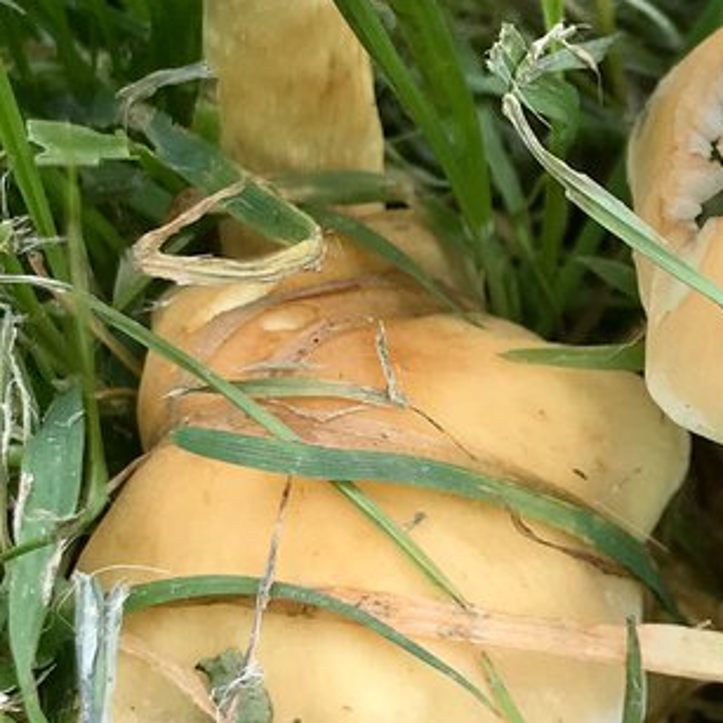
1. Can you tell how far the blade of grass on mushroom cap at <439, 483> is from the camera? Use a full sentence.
Looking through the camera, the blade of grass on mushroom cap at <439, 483> is about 16.7 cm away.
